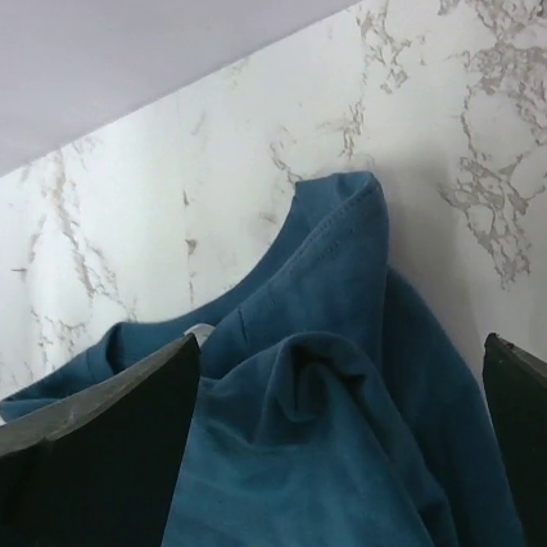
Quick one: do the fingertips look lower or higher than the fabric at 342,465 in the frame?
higher
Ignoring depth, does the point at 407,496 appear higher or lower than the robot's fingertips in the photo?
lower
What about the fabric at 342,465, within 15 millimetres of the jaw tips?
nope
